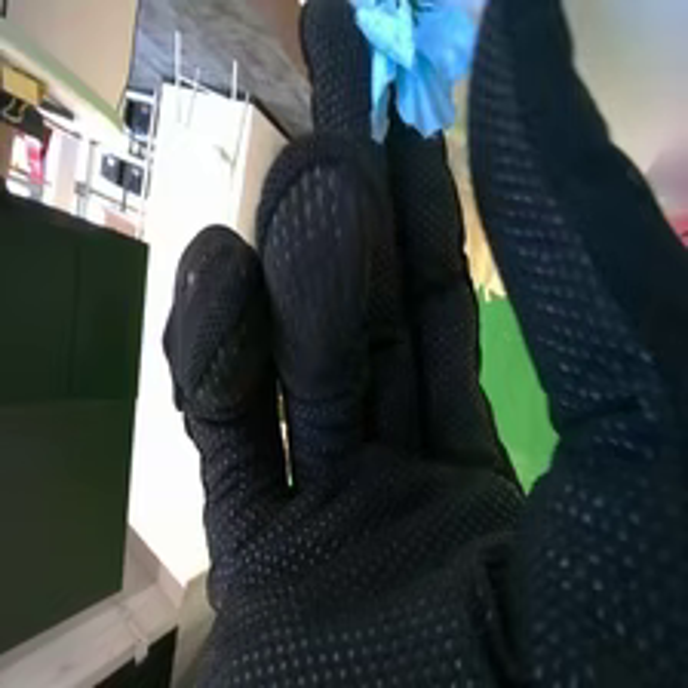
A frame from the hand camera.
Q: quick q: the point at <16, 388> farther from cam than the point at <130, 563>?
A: no
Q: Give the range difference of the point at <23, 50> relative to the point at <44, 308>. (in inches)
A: -5.8
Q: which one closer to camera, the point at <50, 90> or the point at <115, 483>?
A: point at <50, 90>
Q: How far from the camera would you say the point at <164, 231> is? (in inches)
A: 120.6
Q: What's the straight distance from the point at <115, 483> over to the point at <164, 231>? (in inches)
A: 112.0
